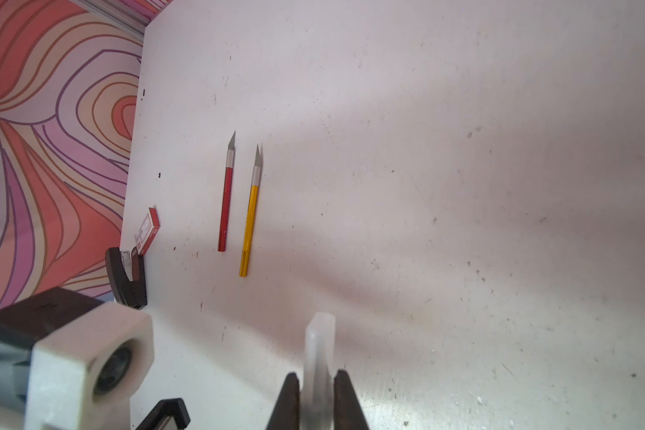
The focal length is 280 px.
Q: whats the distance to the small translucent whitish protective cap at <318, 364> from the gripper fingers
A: 0.016 m
